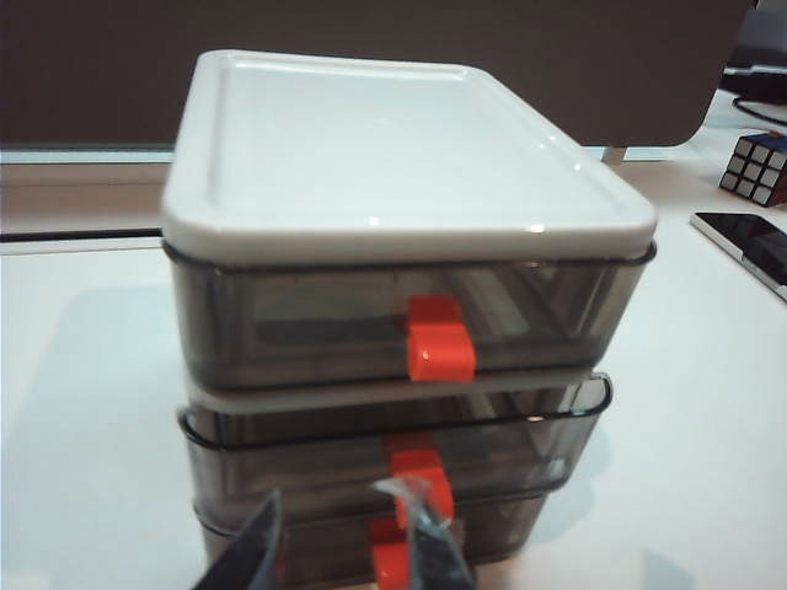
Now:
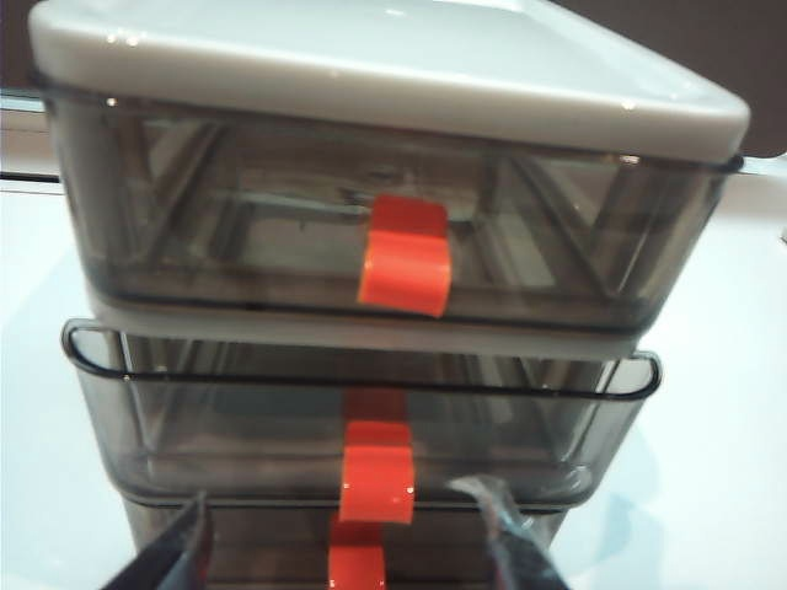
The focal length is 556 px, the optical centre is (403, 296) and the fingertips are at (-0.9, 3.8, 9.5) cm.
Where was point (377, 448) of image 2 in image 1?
[414, 469]
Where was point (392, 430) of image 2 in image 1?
[425, 457]
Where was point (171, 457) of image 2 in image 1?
[251, 497]
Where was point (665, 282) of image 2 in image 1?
[609, 322]
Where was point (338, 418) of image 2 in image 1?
[381, 454]
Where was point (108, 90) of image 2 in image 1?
[219, 257]
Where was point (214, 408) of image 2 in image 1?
[285, 457]
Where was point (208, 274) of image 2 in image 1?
[285, 366]
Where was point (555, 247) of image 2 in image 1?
[524, 297]
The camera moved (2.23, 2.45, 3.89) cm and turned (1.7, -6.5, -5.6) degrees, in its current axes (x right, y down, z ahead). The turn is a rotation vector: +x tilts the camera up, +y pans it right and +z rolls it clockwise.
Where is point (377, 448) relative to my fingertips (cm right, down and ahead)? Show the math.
In image 1: (414, 469)
Lens distortion: small
With the camera's turn undone = (414, 469) rotated by (-1.7, 6.5, 5.6) degrees = (460, 492)
Disparity in x = 460 − 377 = 83 px
Pixels from centre = 460 − 403 = 57 px
Depth = (focal length × move right − pixels from centre × move ahead) ÷ disparity = (556 × 2.23 − 57 × 3.89) ÷ 83 = (1239.88 − 221.73) ÷ 83 = 1018.15 ÷ 83 = 12.3 cm
Right of the camera = (x − centre x) × depth ÷ focal length = (377 − 403) × 12.3 ÷ 556 = -0.6 cm
Down from the camera = (y − centre y) × depth ÷ focal length = (448 − 296) × 12.3 ÷ 556 = 3.4 cm
From the fingertips = (right, down, depth) − fingertips = (-0.6, 3.4, 12.3) − (-0.9, 3.8, 9.5) = (0.3, -0.4, 2.8) cm
Would closing now pinch that exact spot? no
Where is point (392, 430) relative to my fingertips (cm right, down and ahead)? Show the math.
In image 1: (425, 457)
Lens distortion: small
With the camera's turn undone = (425, 457) rotated by (-1.7, 6.5, 5.6) degrees = (472, 481)
Disparity in x = 472 − 392 = 80 px
Pixels from centre = 472 − 403 = 69 px
Depth = (focal length × move right − pixels from centre × move ahead) ÷ disparity = (556 × 2.23 − 69 × 3.89) ÷ 80 = (1239.88 − 268.41) ÷ 80 = 971.47 ÷ 80 = 12.1 cm
Right of the camera = (x − centre x) × depth ÷ focal length = (392 − 403) × 12.1 ÷ 556 = -0.2 cm
Down from the camera = (y − centre y) × depth ÷ focal length = (430 − 296) × 12.1 ÷ 556 = 2.9 cm
From the fingertips = (right, down, depth) − fingertips = (-0.2, 2.9, 12.1) − (-0.9, 3.8, 9.5) = (0.7, -0.9, 2.6) cm
Would closing now pinch that exact spot? no
